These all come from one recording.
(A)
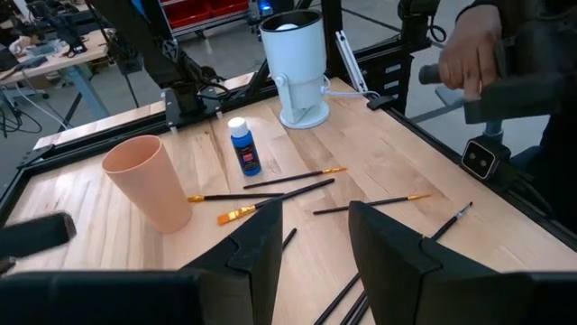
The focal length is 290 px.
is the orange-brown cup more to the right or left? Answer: left
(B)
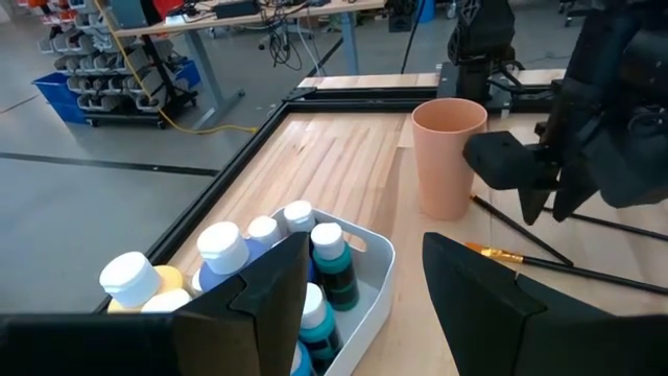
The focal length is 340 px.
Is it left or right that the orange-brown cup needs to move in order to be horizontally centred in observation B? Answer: left
